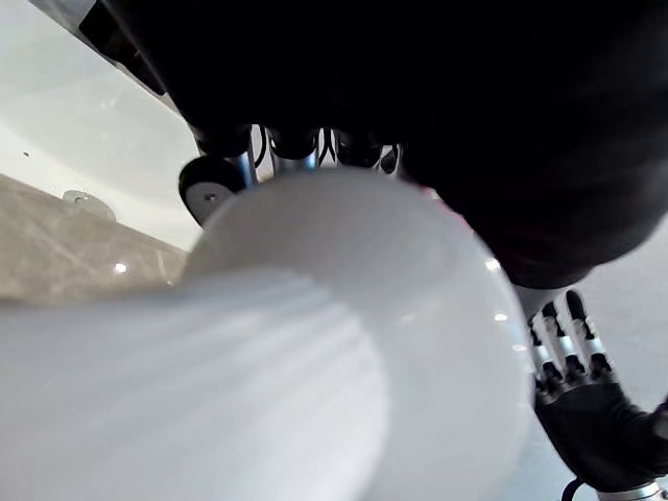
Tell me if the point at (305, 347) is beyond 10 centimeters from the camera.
no
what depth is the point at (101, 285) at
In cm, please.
13.0
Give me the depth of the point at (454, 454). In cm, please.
9.7
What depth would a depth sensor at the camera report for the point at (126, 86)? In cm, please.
37.6
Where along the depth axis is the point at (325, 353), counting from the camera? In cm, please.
7.2
